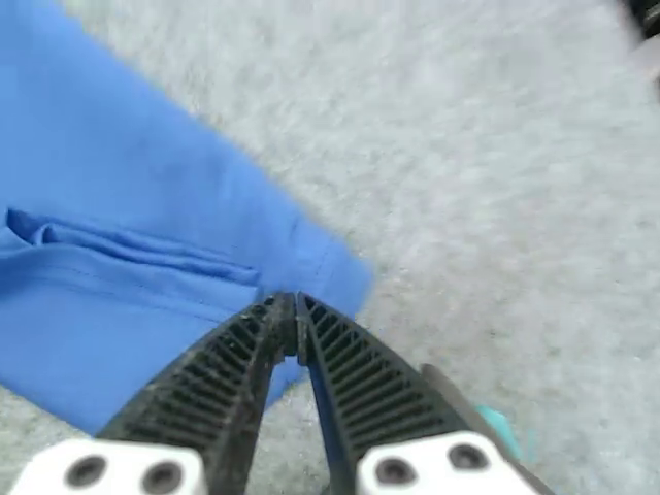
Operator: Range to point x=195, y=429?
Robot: Roughly 8.3 centimetres.
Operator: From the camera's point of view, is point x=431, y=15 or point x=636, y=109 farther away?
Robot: Point x=636, y=109.
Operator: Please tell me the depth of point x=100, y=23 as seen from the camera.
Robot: Roughly 18.5 centimetres.
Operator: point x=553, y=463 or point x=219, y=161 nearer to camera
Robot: Point x=219, y=161.
